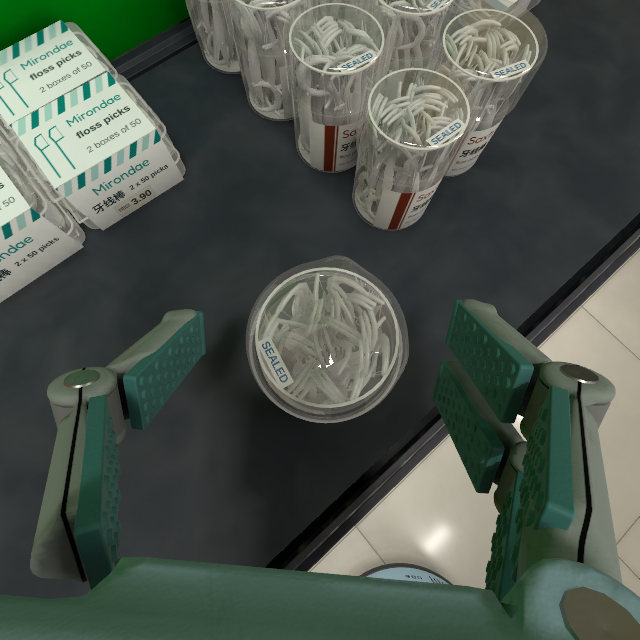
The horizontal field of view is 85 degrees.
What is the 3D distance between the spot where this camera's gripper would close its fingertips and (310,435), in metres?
0.095

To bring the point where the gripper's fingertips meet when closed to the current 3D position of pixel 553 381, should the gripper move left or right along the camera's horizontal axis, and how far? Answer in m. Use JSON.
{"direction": "right", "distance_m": 0.053}

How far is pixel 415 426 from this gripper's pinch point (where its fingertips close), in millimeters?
119

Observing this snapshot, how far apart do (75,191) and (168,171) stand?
0.058m

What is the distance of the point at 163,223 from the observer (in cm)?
24.3

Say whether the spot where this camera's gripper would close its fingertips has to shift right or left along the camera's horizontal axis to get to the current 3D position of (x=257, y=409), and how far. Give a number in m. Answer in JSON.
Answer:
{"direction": "left", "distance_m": 0.038}

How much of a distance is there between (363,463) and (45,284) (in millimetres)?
233

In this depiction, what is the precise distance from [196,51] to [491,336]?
326mm

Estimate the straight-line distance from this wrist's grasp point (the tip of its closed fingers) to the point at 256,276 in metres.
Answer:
0.119

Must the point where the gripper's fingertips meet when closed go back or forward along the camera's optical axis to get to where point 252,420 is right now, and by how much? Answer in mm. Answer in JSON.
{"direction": "forward", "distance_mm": 78}

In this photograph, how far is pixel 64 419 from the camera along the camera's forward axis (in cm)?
8.2

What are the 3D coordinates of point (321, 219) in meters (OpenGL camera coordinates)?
(0.001, 0.070, -0.245)

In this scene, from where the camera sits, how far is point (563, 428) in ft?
0.213

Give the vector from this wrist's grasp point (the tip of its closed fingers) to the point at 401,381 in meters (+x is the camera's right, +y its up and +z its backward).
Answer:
(0.049, -0.025, -0.085)

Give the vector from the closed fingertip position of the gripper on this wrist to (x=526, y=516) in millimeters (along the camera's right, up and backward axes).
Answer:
(32, -19, 74)

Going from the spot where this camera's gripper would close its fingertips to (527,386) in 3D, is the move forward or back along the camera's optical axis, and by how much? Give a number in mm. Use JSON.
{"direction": "back", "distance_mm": 42}

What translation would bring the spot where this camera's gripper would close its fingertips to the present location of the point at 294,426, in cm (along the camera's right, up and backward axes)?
(-1.6, -5.1, -7.8)

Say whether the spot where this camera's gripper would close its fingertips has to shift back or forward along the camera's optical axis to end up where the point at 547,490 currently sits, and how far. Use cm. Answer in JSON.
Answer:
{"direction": "back", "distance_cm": 7.8}

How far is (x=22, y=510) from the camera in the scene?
19.4 centimetres

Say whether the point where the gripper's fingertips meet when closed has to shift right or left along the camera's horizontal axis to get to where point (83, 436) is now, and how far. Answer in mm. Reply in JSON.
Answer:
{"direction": "left", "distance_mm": 50}
